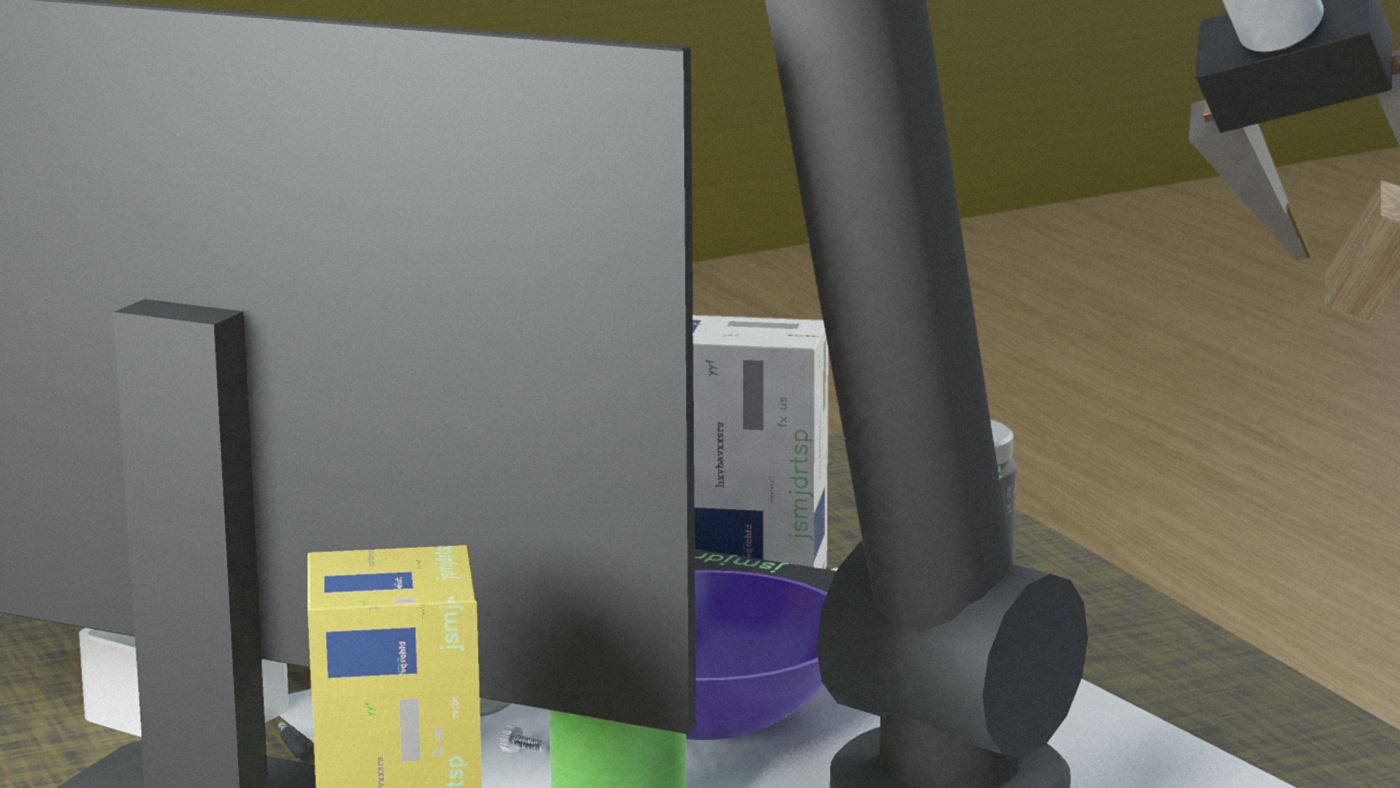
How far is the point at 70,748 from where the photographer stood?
1.637 meters

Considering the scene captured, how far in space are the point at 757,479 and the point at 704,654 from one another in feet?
0.462

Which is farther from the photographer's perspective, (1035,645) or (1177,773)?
(1177,773)

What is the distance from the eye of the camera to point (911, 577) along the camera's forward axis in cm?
145.0

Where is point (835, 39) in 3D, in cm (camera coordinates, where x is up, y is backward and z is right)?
(15.2, -131.5, 5.8)

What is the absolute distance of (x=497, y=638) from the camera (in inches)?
55.65

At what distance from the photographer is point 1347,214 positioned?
619.0 cm

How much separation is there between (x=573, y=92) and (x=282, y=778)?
44.4 cm

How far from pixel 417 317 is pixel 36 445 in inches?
9.22

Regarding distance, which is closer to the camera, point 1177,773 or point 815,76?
point 815,76

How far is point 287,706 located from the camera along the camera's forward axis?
1683 millimetres

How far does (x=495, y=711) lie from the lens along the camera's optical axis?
1637 mm

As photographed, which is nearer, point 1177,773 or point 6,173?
point 6,173

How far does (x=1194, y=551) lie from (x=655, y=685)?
3.008 metres

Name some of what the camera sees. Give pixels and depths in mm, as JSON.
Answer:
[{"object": "plug", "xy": [294, 742], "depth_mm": 1622}]

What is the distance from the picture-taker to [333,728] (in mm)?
1289

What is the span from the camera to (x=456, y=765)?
51.19 inches

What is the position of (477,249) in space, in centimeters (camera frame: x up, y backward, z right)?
(6.4, -136.1, -9.9)
